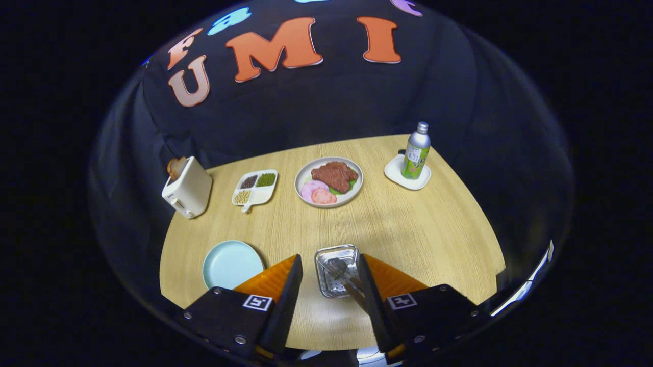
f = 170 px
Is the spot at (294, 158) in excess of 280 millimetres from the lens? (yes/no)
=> yes
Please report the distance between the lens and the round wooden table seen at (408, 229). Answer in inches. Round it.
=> 14 inches
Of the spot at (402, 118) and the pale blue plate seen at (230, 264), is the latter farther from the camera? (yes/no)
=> no
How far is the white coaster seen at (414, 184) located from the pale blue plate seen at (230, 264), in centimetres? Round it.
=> 58 centimetres
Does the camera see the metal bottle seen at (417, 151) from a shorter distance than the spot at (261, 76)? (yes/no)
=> yes
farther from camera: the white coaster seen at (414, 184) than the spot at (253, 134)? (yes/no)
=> no
